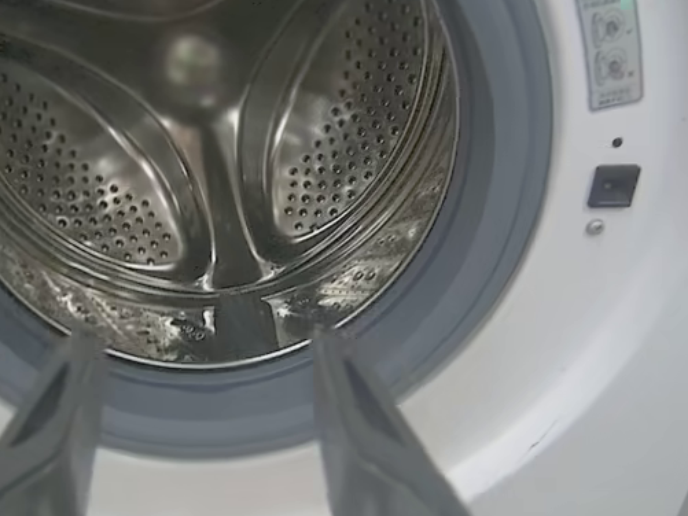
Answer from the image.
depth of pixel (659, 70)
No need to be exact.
36 cm.

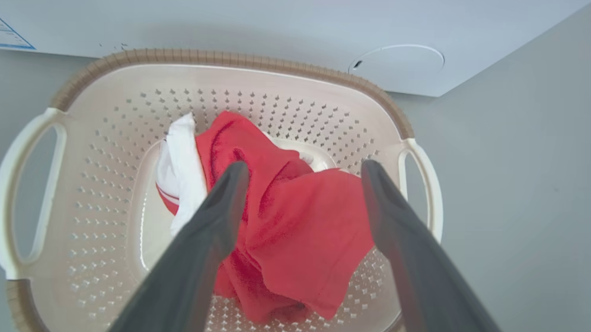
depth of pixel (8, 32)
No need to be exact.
33 cm.

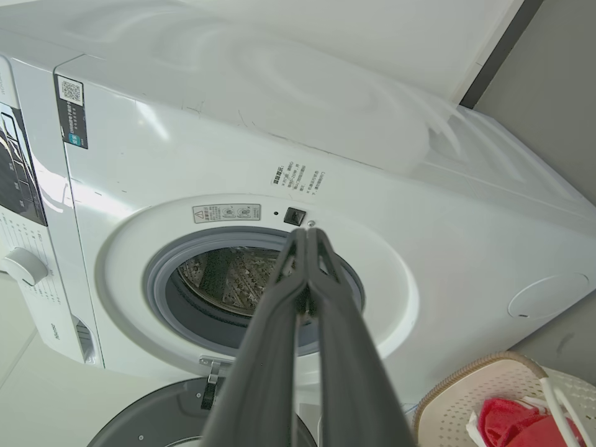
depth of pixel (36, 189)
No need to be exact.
34 cm.

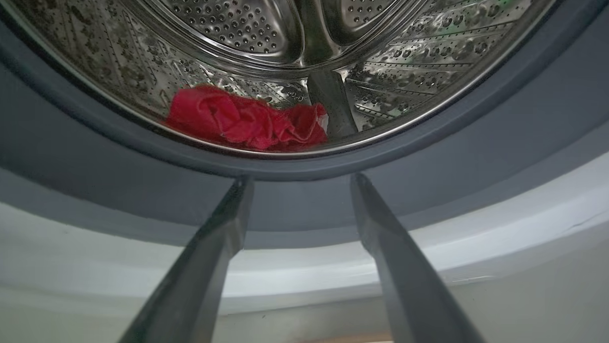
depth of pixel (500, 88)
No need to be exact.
16 cm.

